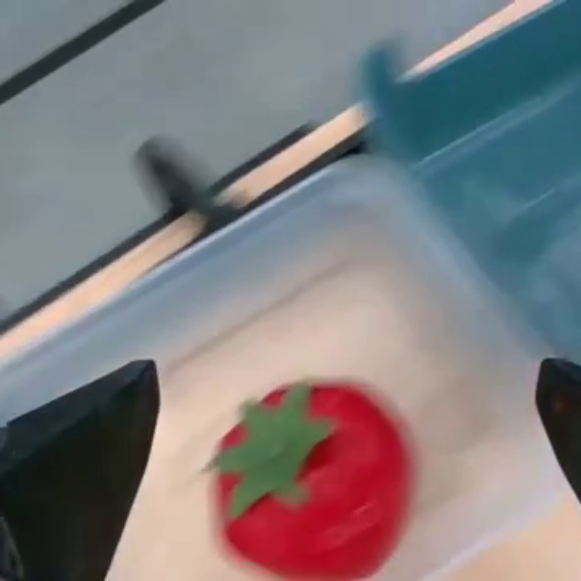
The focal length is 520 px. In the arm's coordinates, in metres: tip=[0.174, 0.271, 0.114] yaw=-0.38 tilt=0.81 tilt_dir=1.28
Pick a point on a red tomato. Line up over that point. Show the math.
Red tomato: at (312, 475)
Going straight down, the gripper lands at: (352, 438)
Offset right in the picture ~ -0.012 m
Offset up in the picture ~ -0.010 m
Picture right, in the arm's axes = (cos(yaw), sin(yaw)) = (cos(-0.38), sin(-0.38)) = (0.929, -0.371)
Picture up, in the arm's axes = (-sin(yaw), cos(yaw)) = (0.371, 0.929)
Move = offset right * picture right + offset up * picture up = -0.012 * (0.929, -0.371) + (-0.010) * (0.371, 0.929) = (-0.015, -0.005) m
Target = tip + move = (0.174, 0.271) + (-0.015, -0.005) = (0.159, 0.266) m
Distance to move = sqrt((-0.015)**2 + (-0.005)**2) = 0.016 m
Already lined up (within 0.02 m)? 0.016 < 0.02, so yes
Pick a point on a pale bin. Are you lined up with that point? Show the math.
Pale bin: at (457, 307)
Going straight down, the gripper lands at: (352, 438)
Offset right in the picture ~ 0.048 m
Offset up in the picture ~ 0.066 m
Picture right, in the arm's axes = (cos(yaw), sin(yaw)) = (cos(-0.38), sin(-0.38)) = (0.929, -0.371)
Picture up, in the arm's axes = (-sin(yaw), cos(yaw)) = (0.371, 0.929)
Move = offset right * picture right + offset up * picture up = 0.048 * (0.929, -0.371) + 0.066 * (0.371, 0.929) = (0.069, 0.044) m
Target = tip + move = (0.174, 0.271) + (0.069, 0.044) = (0.243, 0.315) m
Distance to move = sqrt(0.069**2 + 0.044**2) = 0.082 m
Lined up (within 0.02 m)? 0.082 >= 0.02, so no
